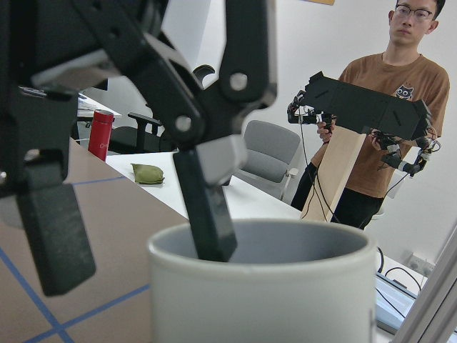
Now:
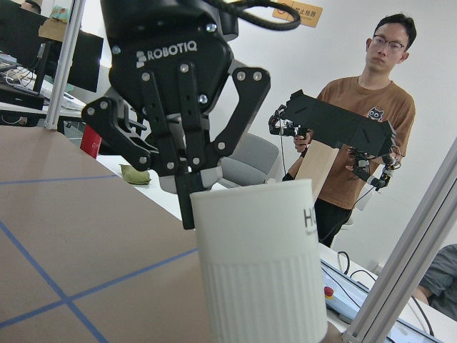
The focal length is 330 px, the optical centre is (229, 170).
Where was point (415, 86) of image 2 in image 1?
[447, 59]
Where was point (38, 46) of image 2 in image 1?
hidden
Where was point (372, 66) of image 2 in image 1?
[397, 39]
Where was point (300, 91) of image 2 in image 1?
[320, 73]
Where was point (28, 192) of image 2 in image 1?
hidden
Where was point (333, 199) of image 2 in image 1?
[361, 188]
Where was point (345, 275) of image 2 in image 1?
[379, 274]
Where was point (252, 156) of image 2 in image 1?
[272, 146]
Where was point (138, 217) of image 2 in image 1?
[146, 223]
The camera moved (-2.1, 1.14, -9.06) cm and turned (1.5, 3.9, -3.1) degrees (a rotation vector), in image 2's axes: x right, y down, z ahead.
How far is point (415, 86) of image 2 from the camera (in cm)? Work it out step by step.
Match in image 1: (447, 59)
Lens distortion: small
Without the rotation = (447, 59) rotated by (-1.5, -3.9, 3.1) degrees = (420, 84)
Shift in x = 420 - 415 = 5 px, too small to triangulate
Depth ≈ 224.4 cm
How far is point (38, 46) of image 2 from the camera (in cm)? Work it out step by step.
Match in image 1: hidden, so can't triangulate
Depth ≈ 191.7 cm
